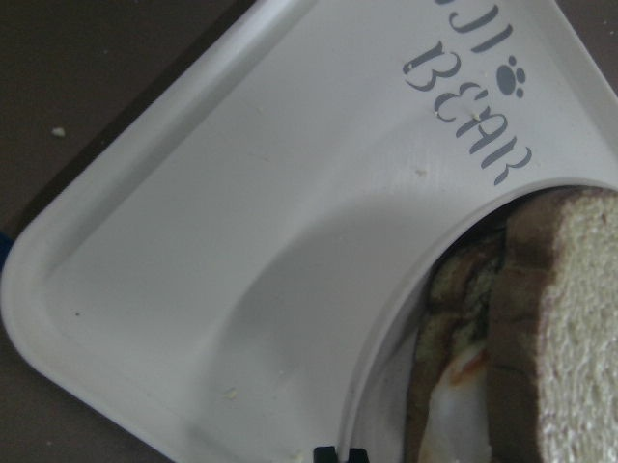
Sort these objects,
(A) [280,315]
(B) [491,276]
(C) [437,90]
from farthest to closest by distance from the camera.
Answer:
(C) [437,90]
(A) [280,315]
(B) [491,276]

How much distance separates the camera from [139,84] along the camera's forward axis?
163 millimetres

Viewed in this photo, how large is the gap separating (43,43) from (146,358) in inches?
4.54

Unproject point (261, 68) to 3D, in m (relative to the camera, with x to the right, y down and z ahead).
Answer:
(-0.019, -0.066, 0.178)

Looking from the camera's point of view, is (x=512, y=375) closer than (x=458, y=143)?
Yes

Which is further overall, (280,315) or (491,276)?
(280,315)

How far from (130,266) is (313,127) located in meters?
0.09

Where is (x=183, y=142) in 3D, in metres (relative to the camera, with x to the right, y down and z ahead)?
(-0.047, -0.034, 0.168)

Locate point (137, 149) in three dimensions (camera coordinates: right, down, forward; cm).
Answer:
(-6.1, -3.0, 16.0)

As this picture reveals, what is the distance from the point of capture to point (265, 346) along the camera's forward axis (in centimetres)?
18.3

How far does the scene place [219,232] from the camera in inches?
6.86

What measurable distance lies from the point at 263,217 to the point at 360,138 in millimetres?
56

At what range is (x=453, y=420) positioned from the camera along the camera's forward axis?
139 mm

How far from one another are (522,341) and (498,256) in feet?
0.11

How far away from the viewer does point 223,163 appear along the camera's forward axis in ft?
0.57

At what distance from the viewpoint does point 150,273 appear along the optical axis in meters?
0.17

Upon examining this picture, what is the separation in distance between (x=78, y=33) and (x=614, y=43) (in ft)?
0.92

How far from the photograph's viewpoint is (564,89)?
0.24m

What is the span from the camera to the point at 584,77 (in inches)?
9.62

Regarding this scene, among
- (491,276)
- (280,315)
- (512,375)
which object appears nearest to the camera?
(512,375)

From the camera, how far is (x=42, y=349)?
0.15 m

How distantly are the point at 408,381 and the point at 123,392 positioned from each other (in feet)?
0.34
